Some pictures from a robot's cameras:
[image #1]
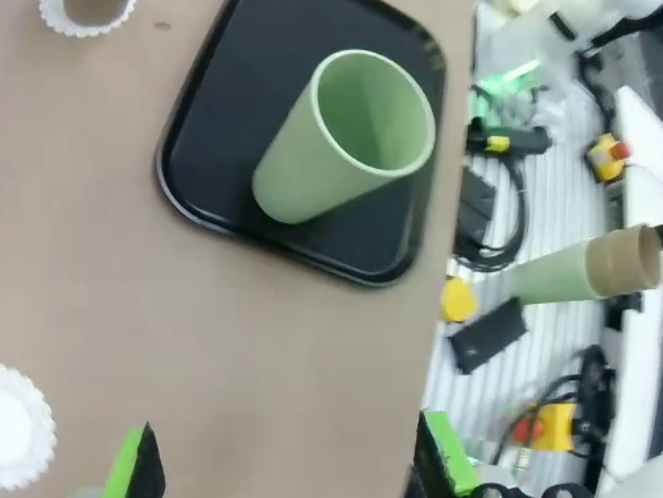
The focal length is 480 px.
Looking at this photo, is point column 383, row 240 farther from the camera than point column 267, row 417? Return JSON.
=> {"estimate": true}
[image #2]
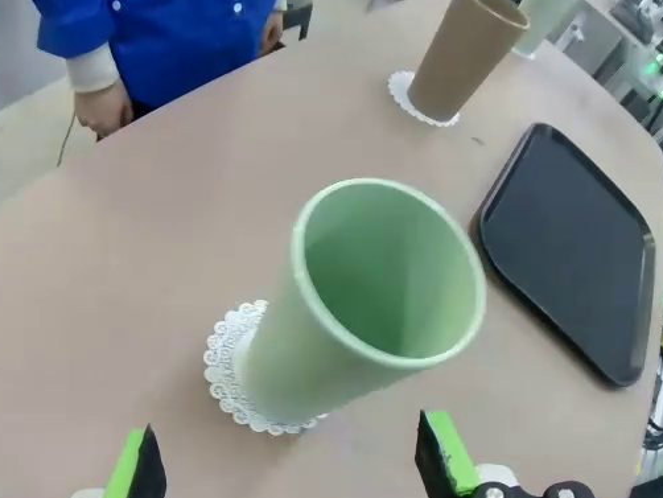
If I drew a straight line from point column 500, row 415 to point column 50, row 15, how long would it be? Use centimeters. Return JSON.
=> {"estimate_cm": 64.9}
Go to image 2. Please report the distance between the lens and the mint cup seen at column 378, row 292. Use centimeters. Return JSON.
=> {"estimate_cm": 25.8}
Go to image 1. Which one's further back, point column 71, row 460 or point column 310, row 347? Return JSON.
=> {"estimate": "point column 310, row 347"}
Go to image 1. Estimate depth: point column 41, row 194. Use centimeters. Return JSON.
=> {"estimate_cm": 31.7}
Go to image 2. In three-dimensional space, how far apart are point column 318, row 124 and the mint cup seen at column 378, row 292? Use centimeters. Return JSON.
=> {"estimate_cm": 25.4}
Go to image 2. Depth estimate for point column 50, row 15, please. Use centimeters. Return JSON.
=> {"estimate_cm": 46.9}
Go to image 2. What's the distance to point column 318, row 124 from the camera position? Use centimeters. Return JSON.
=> {"estimate_cm": 46.2}
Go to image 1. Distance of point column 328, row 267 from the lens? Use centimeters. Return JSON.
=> {"estimate_cm": 40.4}
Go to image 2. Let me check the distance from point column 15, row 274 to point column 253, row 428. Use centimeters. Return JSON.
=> {"estimate_cm": 18.3}
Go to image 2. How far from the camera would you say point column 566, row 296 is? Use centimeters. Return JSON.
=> {"estimate_cm": 47.5}
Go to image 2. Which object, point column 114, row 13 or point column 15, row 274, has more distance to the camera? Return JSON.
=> {"estimate": "point column 114, row 13"}
